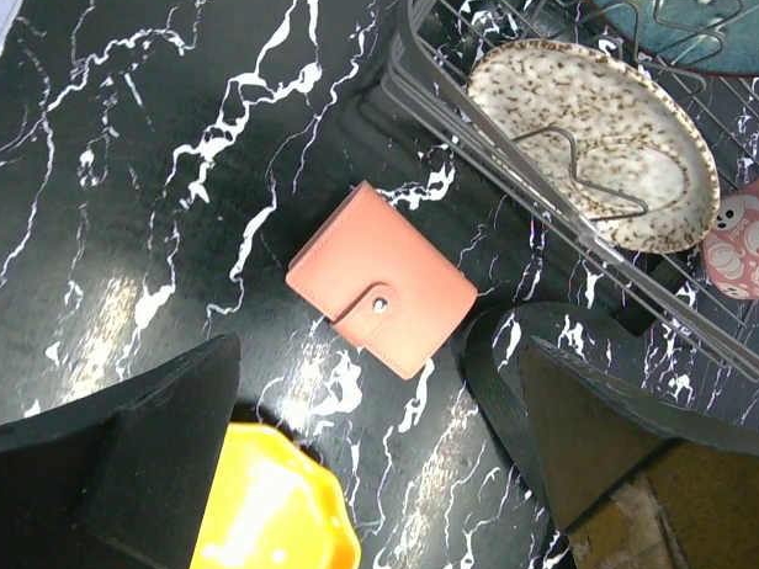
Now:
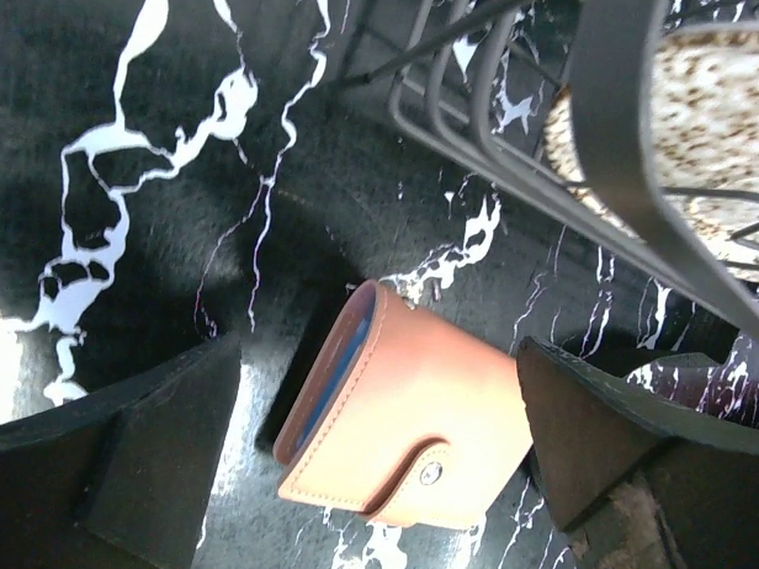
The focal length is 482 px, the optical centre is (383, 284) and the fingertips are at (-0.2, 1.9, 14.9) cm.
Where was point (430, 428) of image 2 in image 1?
[383, 276]
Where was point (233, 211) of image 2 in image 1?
[297, 127]
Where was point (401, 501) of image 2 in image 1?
[358, 317]
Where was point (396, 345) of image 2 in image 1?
[367, 213]
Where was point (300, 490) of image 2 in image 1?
[297, 284]
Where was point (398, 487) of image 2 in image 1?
[357, 304]
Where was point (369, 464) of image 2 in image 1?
[340, 283]
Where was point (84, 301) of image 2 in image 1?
[218, 148]
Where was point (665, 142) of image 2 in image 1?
[535, 121]
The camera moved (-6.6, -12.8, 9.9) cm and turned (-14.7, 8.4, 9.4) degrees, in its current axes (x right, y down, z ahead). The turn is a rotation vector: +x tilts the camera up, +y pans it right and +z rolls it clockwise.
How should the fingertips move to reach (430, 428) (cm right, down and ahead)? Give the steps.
Same point in image 1: (383, 276)
Lens distortion: small
Without the rotation = (383, 276) rotated by (14.7, -8.4, -9.4) degrees = (298, 155)
Disparity in y = 155 − 428 = -273 px
Pixels from centre = 155 − 284 = -129 px
Depth = (focal length × move down − pixels from centre × move ahead) / disparity = (482 × (-12.8) − (-129) × 9.9) / (-273) = (-6169.6 − (-1277.1)) / (-273) = -4892.5 / (-273) = 17.9 cm
Right of the camera = (x − centre x) × depth / focal length = (430 − 383) × 17.9 / 482 = 1.7 cm
Down from the camera = (y − centre y) × depth / focal length = (428 − 284) × 17.9 / 482 = 5.3 cm
From the fingertips = (right, down, depth) − fingertips = (1.7, 5.3, 17.9) − (-0.2, 1.9, 14.9) = (1.9, 3.4, 3.0) cm
Between the fingers? no
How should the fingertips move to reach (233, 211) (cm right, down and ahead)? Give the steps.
Same point in image 1: (297, 127)
Lens distortion: small
Without the rotation = (297, 127) rotated by (14.7, -8.4, -9.4) degrees = (164, -10)
Disparity in y = -10 − 211 = -221 px
Pixels from centre = -10 − 284 = -294 px
Depth = (focal length × move down − pixels from centre × move ahead) / disparity = (482 × (-12.8) − (-294) × 9.9) / (-221) = (-6169.6 − (-2910.6)) / (-221) = -3259 / (-221) = 14.7 cm
Right of the camera = (x − centre x) × depth / focal length = (233 − 383) × 14.7 / 482 = -4.6 cm
Down from the camera = (y − centre y) × depth / focal length = (211 − 284) × 14.7 / 482 = -2.2 cm
From the fingertips = (right, down, depth) − fingertips = (-4.6, -2.2, 14.7) − (-0.2, 1.9, 14.9) = (-4.4, -4.1, -0.2) cm
Between the fingers? no
